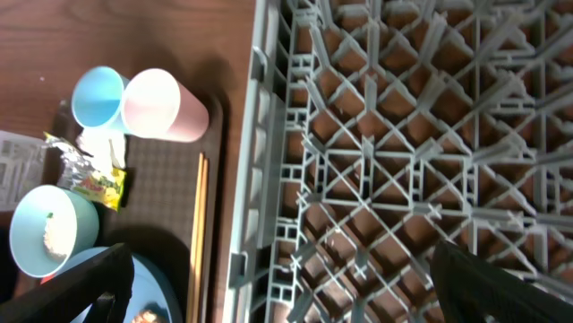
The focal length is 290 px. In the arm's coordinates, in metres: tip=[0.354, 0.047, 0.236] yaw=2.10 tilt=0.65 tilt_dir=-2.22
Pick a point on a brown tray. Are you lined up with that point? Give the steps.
Brown tray: at (152, 223)
Going straight down, the gripper lands at: (343, 226)
Error right in the image ≈ -0.256 m
Error up in the image ≈ -0.004 m
Image right, in the arm's axes = (cos(yaw), sin(yaw)) = (cos(2.10), sin(2.10)) = (-0.505, 0.863)
Image up, in the arm's axes = (-sin(yaw), cos(yaw)) = (-0.863, -0.505)
Move = error right × image right + error up × image up = -0.256 × (-0.505, 0.863) + (-0.004) × (-0.863, -0.505) = (0.133, -0.219) m
Target = tip + move = (0.354, 0.047) + (0.133, -0.219) = (0.487, -0.172) m
Distance to move = √(0.133² + (-0.219)²) = 0.256 m
Lined up (within 0.02 m)? 0.256 ≥ 0.02, so no
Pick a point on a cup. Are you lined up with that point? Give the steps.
Cup: at (164, 112)
Going straight down, the gripper lands at: (343, 226)
Error right in the image ≈ -0.210 m
Error up in the image ≈ 0.133 m
Image right, in the arm's axes = (cos(yaw), sin(yaw)) = (cos(2.10), sin(2.10)) = (-0.505, 0.863)
Image up, in the arm's axes = (-sin(yaw), cos(yaw)) = (-0.863, -0.505)
Move = error right × image right + error up × image up = -0.210 × (-0.505, 0.863) + 0.133 × (-0.863, -0.505) = (-0.009, -0.248) m
Target = tip + move = (0.354, 0.047) + (-0.009, -0.248) = (0.345, -0.201) m
Distance to move = √((-0.009)² + (-0.248)²) = 0.248 m
Lined up (within 0.02 m)? 0.248 ≥ 0.02, so no
